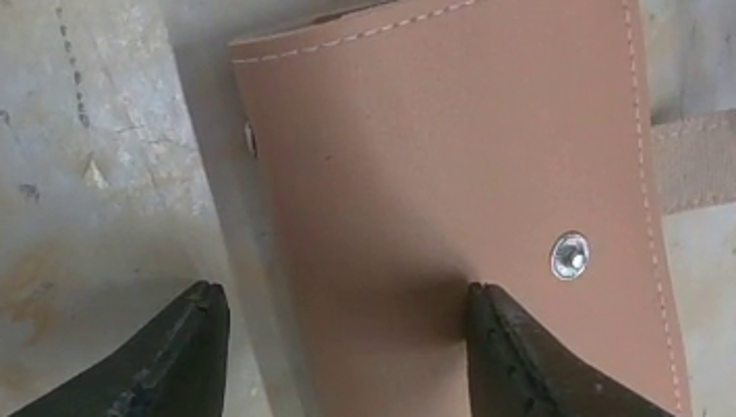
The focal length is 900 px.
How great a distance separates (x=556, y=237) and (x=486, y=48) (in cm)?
3.6

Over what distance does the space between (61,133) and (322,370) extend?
5.8 cm

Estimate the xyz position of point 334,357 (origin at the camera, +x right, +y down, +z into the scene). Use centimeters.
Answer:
(-0.6, 2.5, 15.1)

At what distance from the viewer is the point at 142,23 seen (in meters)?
0.140

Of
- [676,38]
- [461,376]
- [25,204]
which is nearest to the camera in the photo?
[25,204]

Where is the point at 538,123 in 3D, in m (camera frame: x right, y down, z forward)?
(0.028, -0.014, 0.150)

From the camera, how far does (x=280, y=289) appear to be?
0.161 m

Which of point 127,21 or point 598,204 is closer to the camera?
point 127,21

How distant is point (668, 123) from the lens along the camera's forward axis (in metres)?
0.213

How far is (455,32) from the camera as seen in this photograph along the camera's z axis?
0.460 ft

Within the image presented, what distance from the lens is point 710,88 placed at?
220 mm

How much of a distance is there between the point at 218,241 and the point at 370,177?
30 millimetres

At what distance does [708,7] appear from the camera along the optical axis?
0.215m

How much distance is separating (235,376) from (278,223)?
0.031 m

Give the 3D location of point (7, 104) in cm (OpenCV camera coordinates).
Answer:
(-5.4, -1.5, 13.1)

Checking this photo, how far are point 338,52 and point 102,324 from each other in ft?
0.189

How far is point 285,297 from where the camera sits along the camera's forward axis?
16.1cm

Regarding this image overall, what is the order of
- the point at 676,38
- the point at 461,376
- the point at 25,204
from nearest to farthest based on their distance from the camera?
the point at 25,204 → the point at 461,376 → the point at 676,38

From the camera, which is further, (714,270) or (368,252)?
(714,270)

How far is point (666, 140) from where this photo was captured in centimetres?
19.4

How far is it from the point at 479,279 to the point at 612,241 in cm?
2.8

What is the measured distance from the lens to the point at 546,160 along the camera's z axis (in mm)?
152

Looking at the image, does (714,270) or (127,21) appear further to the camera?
(714,270)
